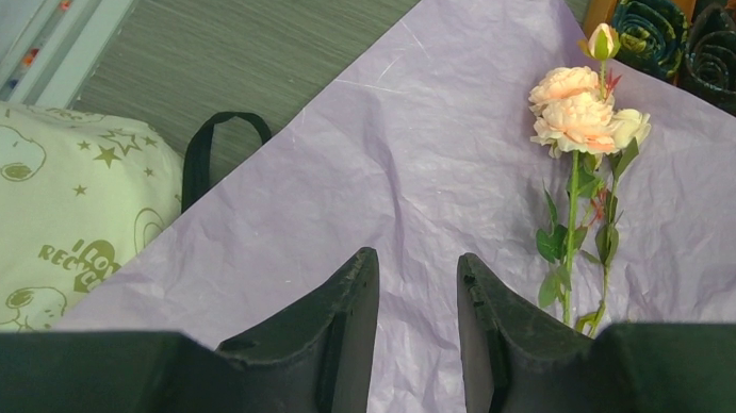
(1) Would pushing the cream artificial rose at [574, 126] toward the gripper mean moving it rightward in the camera's view? Format: JSON
Solution: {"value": "no"}
(2) Suppose two grippers wait at opposite side edges of the image. Which one, right or left, has the shorter reach to the cream artificial rose at [574, 126]? Format: JSON
Solution: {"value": "right"}
